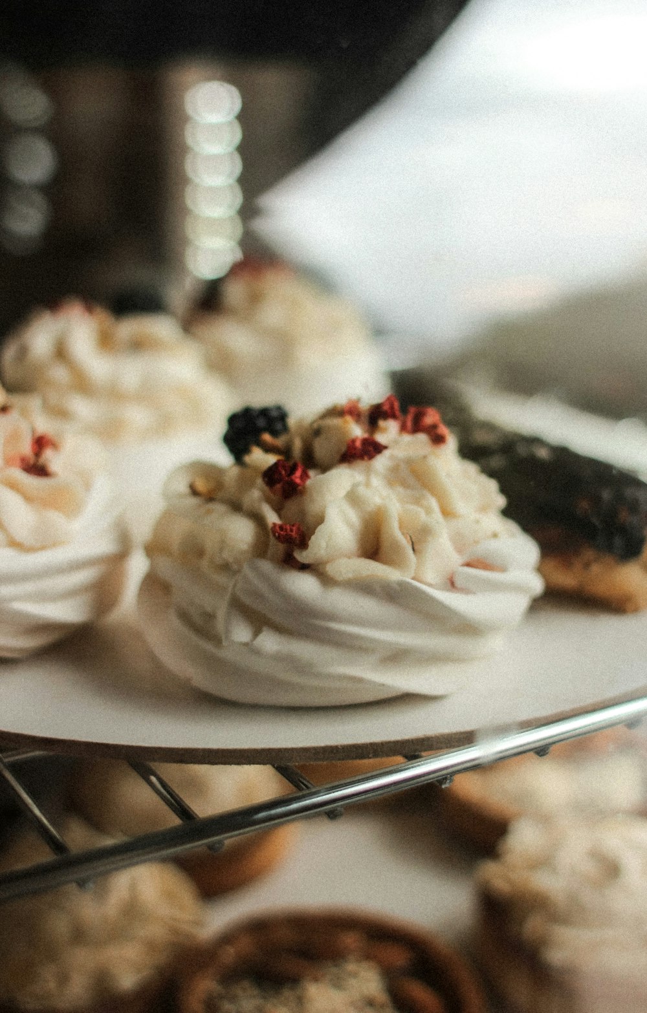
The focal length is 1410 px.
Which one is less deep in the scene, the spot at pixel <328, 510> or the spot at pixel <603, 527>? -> the spot at pixel <328, 510>
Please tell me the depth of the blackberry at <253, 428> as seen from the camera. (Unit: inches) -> 12.1 inches
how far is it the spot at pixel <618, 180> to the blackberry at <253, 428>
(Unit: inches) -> 3.8 inches
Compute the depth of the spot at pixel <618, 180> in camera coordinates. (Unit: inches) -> 12.2 inches
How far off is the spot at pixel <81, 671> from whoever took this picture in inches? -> 11.4 inches
